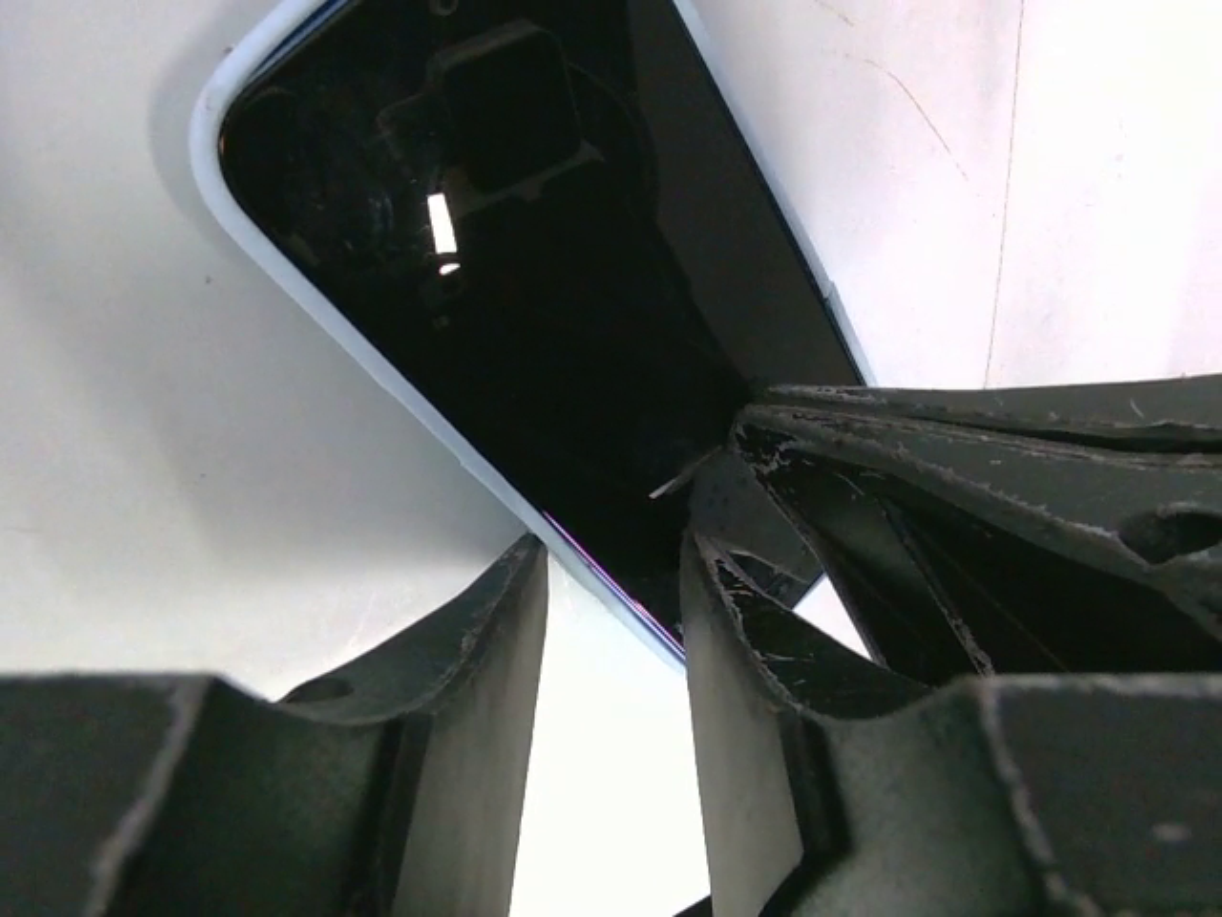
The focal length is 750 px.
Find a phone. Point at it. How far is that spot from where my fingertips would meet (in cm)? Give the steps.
Where the fingertips would meet: at (608, 553), depth: about 14.9 cm
Phone: at (510, 195), depth: about 11.7 cm
Ahead = object depth - fingertip depth = 11.7 - 14.9 = -3.2 cm
Right of the fingertips: about -1.5 cm
Down from the fingertips: about -6.0 cm
Distance = sqrt(ahead^2 + right^2 + down^2) = sqrt((-3.2)^2 + (-1.5)^2 + (-6.0)^2) = 7.0 cm
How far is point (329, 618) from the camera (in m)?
0.14
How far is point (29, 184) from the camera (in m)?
0.10
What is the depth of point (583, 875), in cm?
19.9
